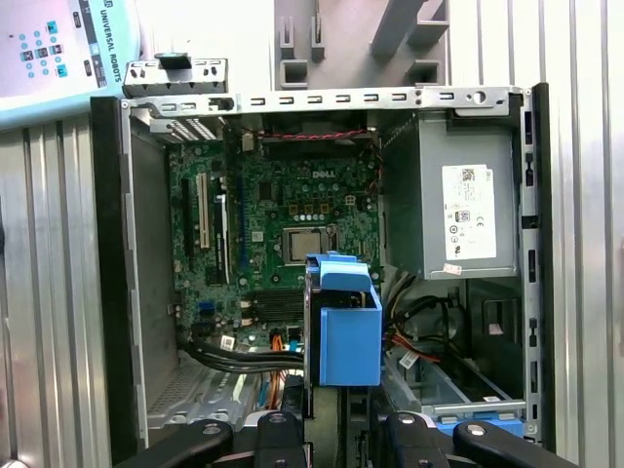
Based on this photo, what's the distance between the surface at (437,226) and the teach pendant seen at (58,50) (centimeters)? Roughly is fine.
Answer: 45
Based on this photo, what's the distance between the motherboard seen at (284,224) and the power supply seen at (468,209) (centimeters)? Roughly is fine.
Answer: 21
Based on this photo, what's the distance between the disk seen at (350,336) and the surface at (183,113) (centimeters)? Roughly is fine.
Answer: 24
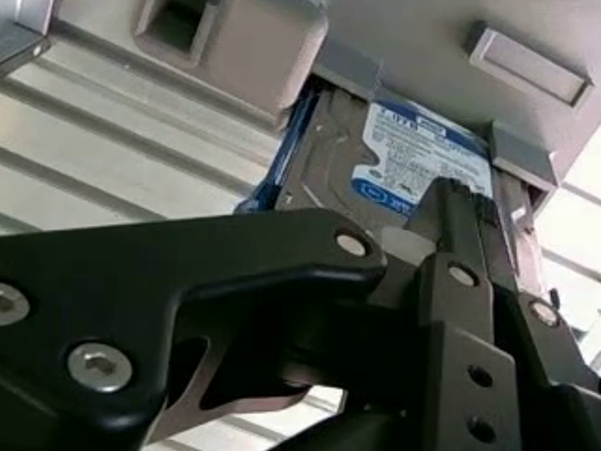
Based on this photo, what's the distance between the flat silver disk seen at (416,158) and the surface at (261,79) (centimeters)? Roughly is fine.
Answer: 10
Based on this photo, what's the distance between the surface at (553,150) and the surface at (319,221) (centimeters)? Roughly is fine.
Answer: 27
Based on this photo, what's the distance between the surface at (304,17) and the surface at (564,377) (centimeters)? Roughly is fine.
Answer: 14
